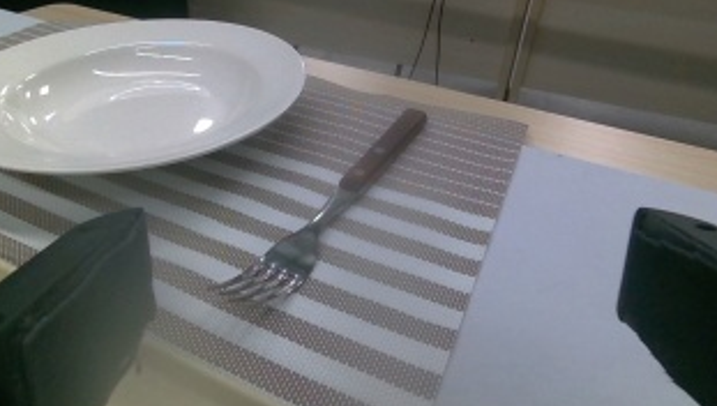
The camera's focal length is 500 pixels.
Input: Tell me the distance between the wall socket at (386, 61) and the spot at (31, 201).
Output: wall socket not found
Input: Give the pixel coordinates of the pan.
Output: pan not visible
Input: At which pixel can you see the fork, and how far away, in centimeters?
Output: (284, 264), 22.9 centimeters
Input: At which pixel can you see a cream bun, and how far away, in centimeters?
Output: not in this picture
